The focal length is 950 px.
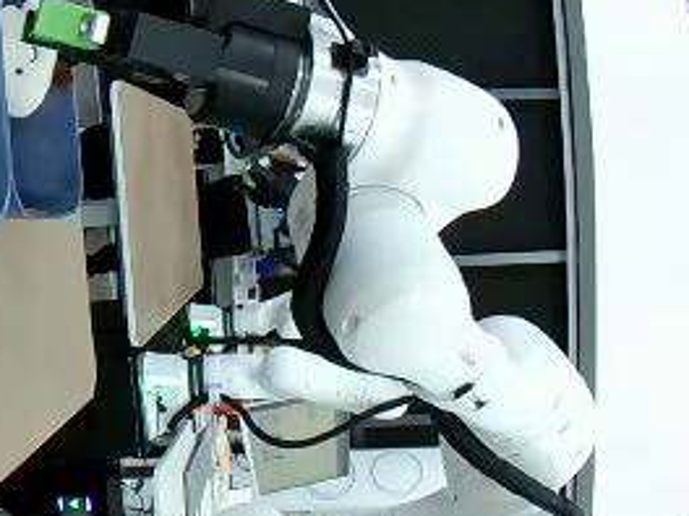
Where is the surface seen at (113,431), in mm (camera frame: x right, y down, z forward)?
(-522, 393, 2079)

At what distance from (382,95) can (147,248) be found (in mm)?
1626

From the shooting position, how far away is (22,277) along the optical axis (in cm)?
90.5

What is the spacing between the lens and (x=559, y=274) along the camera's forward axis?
476.6 centimetres

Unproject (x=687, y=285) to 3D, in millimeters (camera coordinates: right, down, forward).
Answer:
(1688, 103, 4451)

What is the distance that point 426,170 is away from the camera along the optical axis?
0.624 metres

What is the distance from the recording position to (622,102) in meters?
4.393

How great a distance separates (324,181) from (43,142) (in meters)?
0.322

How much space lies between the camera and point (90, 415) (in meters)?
2.096

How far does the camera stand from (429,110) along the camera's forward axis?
613 mm

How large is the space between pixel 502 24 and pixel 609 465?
7.291ft

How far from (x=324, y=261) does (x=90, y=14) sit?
0.203 meters

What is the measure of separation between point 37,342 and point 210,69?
19.64 inches

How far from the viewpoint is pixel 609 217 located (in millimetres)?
4436

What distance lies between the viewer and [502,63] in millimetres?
4630

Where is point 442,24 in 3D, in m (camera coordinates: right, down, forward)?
(0.505, -1.159, 4.617)

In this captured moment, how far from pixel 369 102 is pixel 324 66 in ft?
0.119

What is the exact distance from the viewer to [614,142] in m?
4.409
